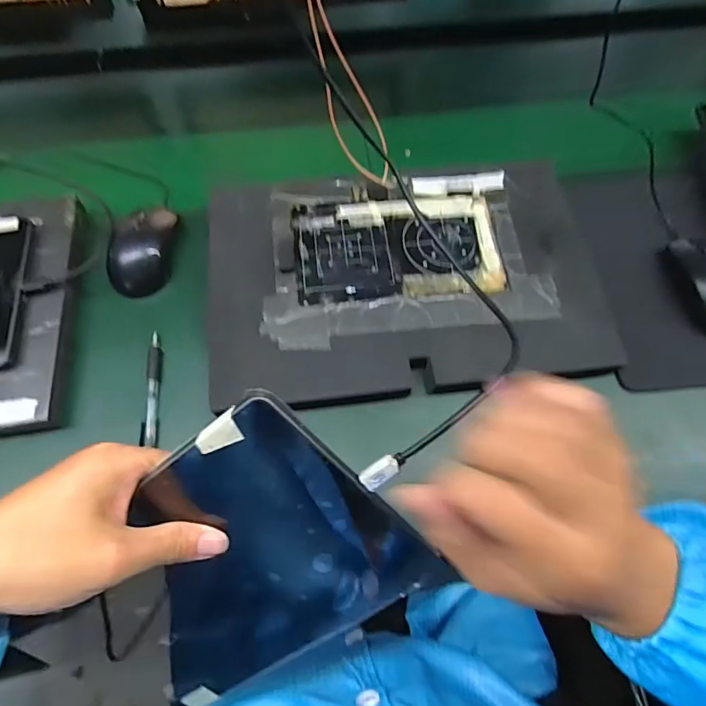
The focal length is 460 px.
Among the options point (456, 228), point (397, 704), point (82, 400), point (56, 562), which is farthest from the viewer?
point (456, 228)

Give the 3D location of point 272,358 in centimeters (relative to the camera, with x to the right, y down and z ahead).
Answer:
(-7.5, 0.5, 43.2)

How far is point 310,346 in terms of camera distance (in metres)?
0.44

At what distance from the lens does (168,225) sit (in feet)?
1.65

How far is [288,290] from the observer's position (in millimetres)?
460

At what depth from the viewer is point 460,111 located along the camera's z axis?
2.279ft

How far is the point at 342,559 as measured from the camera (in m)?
0.41

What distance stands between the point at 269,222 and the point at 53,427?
290 mm

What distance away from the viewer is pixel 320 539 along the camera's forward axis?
419mm

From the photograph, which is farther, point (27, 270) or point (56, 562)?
point (27, 270)

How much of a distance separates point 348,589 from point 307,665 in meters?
0.09

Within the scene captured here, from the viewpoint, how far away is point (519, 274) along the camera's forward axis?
469 mm

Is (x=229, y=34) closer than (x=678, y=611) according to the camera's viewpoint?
No

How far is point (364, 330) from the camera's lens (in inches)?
17.39

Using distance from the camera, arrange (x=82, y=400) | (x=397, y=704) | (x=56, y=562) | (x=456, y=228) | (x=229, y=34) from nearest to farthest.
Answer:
(x=56, y=562)
(x=397, y=704)
(x=82, y=400)
(x=456, y=228)
(x=229, y=34)

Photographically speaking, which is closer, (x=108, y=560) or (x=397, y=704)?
(x=108, y=560)

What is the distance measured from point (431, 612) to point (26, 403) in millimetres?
482

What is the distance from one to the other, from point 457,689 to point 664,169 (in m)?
0.61

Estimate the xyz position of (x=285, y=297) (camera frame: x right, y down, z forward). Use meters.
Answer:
(-0.067, -0.055, 0.458)

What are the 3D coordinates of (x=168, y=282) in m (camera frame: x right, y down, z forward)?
(-0.200, -0.077, 0.500)

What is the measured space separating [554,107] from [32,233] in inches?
25.62

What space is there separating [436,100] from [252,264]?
1.494 ft

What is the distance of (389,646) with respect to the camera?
17.14 inches
